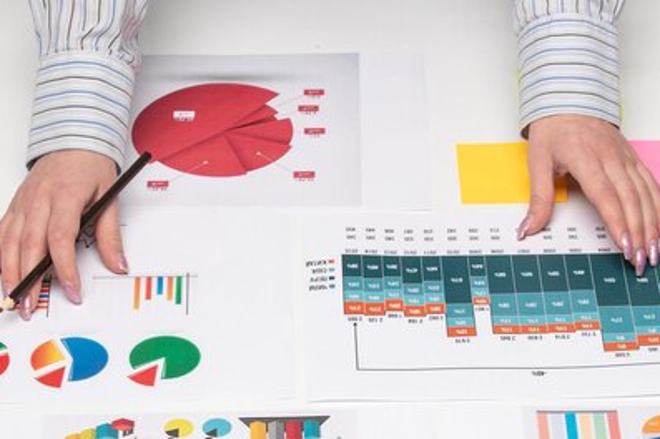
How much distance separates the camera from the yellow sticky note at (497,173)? roughly 1.32 m
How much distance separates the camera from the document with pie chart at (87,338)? roughly 1.22 m
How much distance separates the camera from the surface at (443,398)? roughly 1.19 m
